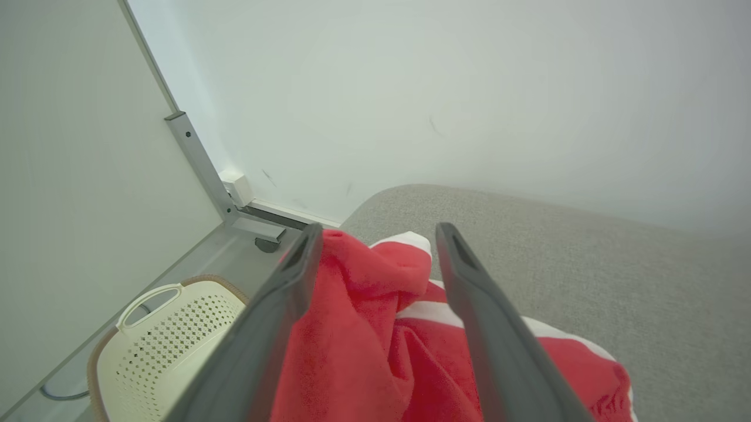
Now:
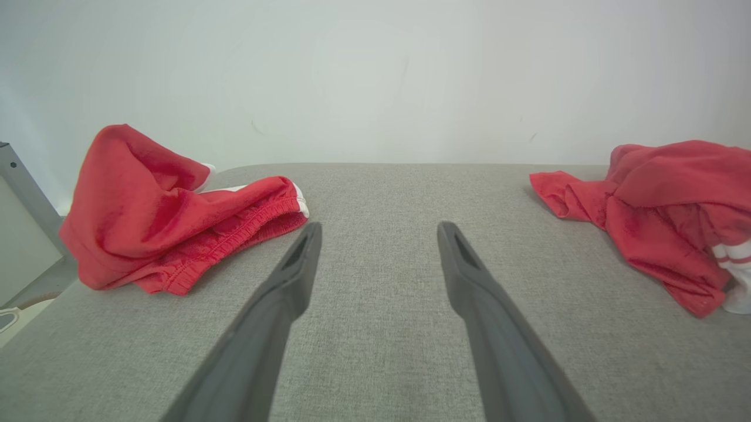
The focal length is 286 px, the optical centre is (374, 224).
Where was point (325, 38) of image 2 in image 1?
[584, 36]
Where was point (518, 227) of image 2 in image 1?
out of view
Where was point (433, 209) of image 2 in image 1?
out of view
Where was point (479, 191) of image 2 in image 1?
out of view
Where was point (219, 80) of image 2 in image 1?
[404, 82]
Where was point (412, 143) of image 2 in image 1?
[668, 210]
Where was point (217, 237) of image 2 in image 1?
out of view
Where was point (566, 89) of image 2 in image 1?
out of view
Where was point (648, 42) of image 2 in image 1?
out of view
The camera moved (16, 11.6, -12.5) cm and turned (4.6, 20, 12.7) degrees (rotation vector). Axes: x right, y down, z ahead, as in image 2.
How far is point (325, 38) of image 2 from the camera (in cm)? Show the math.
Match in image 1: (584, 36)
Lens distortion: too large to triangulate
Depth ≈ 52.2 cm
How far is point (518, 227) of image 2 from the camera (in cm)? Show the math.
Match in image 1: out of view, so can't triangulate
Depth ≈ 28.9 cm
